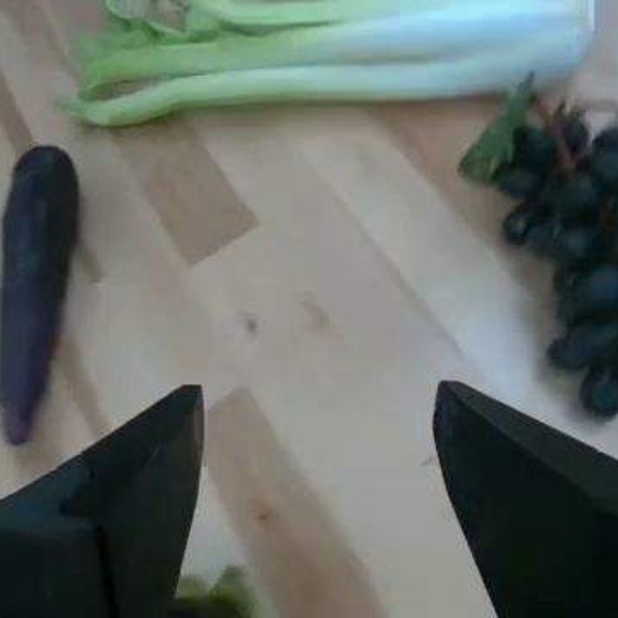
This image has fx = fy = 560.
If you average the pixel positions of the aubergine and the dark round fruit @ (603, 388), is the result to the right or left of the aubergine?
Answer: Right
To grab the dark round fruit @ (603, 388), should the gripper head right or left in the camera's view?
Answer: Right
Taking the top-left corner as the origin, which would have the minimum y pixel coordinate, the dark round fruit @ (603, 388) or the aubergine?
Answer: The aubergine
